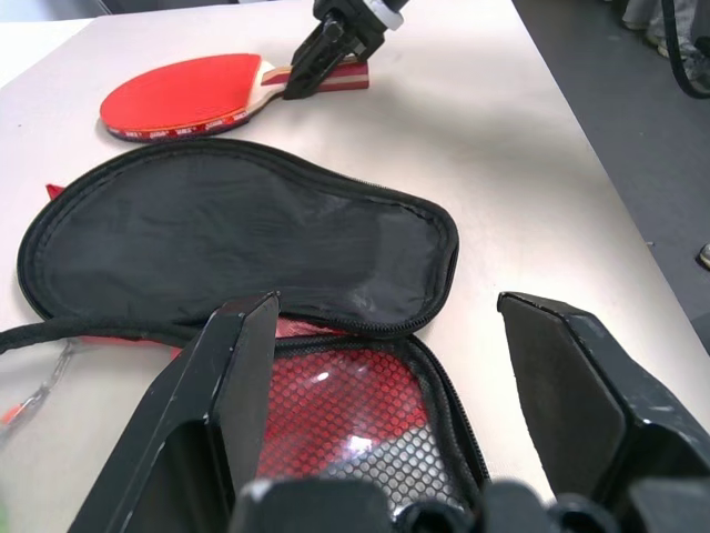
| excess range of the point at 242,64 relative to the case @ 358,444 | 25.2 centimeters |
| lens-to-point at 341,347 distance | 19.4 centimeters |
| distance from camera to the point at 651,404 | 6.1 centimeters |
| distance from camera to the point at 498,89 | 37.6 centimeters |
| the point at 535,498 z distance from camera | 5.4 centimeters |
